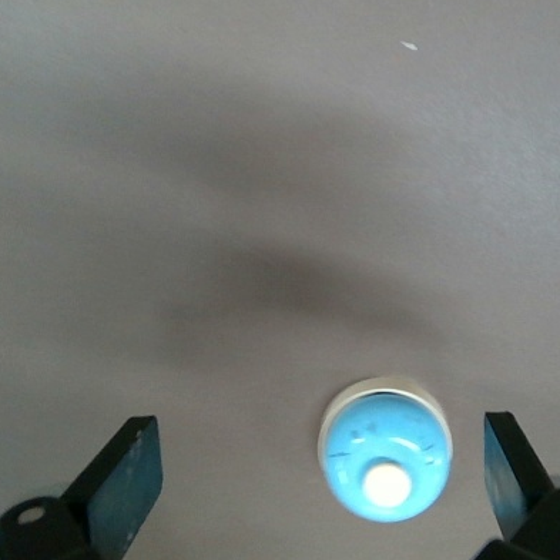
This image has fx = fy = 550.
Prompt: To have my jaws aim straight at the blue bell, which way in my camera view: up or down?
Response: down

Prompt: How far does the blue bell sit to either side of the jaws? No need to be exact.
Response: right 2 cm

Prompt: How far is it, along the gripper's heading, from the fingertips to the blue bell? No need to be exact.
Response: 7 cm

